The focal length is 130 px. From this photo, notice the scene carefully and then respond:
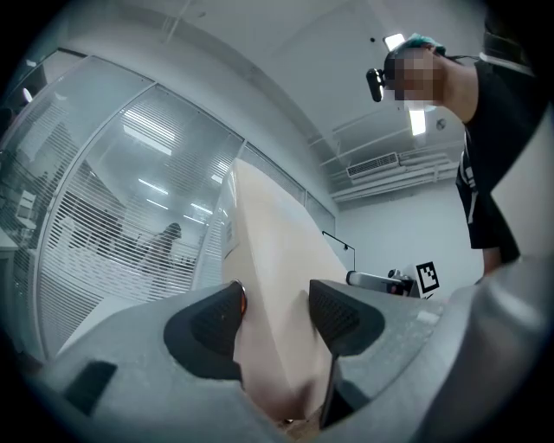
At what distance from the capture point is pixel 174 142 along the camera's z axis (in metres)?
0.74

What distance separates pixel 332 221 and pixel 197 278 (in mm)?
2329

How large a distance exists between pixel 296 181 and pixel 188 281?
5.260 feet

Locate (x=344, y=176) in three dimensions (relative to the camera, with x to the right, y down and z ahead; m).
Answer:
(1.453, -0.925, 2.572)

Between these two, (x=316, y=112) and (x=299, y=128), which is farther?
(x=299, y=128)

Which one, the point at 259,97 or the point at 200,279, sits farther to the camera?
the point at 259,97

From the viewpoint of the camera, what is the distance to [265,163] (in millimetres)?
1392

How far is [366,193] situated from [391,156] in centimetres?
80.1

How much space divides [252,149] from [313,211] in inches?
48.48

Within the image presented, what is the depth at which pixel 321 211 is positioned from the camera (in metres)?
2.13

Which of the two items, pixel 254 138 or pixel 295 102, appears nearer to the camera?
pixel 254 138

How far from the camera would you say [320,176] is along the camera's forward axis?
2.36m

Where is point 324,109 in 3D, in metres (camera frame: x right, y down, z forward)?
(0.719, -1.663, 1.578)

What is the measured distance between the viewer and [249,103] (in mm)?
1327

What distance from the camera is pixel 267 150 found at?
143.3 cm

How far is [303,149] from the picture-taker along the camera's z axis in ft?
6.76

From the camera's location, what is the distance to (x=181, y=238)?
29.14 inches

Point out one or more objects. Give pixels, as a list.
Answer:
- board (268, 252)
